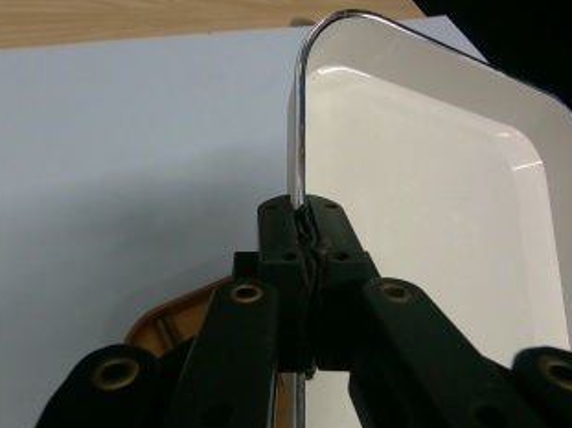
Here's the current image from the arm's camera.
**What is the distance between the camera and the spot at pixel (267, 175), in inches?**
12.9 inches.

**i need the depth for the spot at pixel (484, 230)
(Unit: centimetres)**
21.4 centimetres.

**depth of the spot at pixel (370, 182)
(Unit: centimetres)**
19.1 centimetres.

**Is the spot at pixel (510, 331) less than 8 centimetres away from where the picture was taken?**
No.

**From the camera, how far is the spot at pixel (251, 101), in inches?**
14.2 inches.

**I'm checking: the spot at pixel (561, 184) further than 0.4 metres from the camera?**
No.

